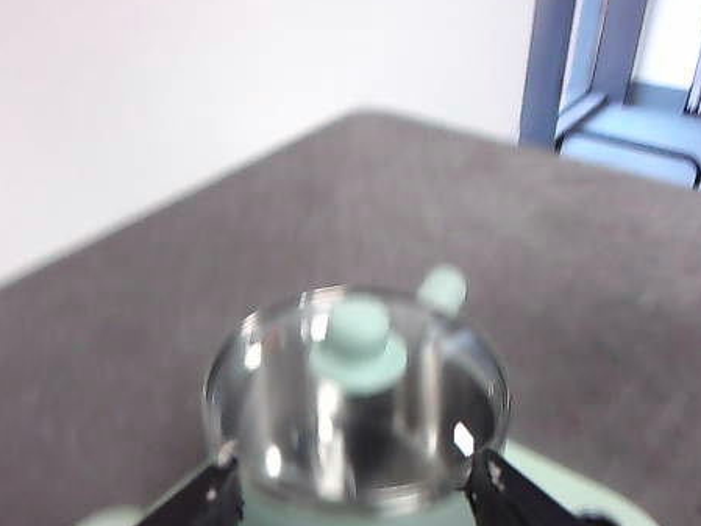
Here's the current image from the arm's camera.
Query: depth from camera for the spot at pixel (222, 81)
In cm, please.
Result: ~87.1 centimetres
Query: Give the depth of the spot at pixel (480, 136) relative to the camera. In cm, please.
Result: ~102.5 centimetres
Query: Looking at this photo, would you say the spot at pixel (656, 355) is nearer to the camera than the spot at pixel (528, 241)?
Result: yes
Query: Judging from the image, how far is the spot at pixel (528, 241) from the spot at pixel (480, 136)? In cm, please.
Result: ~29.3 centimetres
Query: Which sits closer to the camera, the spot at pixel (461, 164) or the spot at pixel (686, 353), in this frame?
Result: the spot at pixel (686, 353)
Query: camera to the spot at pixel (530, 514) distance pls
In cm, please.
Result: ~9.3 centimetres
